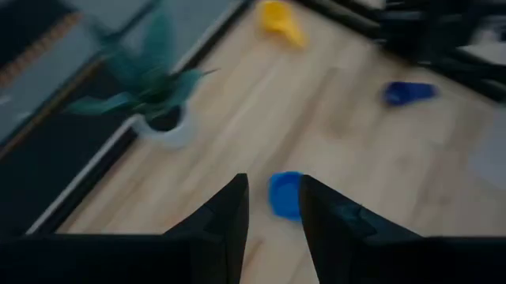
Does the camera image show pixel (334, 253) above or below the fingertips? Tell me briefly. In the camera image, pixel (334, 253) is below the fingertips.
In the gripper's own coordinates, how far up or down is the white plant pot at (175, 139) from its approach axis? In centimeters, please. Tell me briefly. You'd move 9.4 cm down.
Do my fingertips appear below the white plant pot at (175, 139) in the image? Yes.
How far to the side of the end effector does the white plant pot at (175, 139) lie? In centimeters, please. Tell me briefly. From here, 15.6 cm to the left.
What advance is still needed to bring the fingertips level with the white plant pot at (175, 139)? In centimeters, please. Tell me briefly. 34.3 cm ahead.
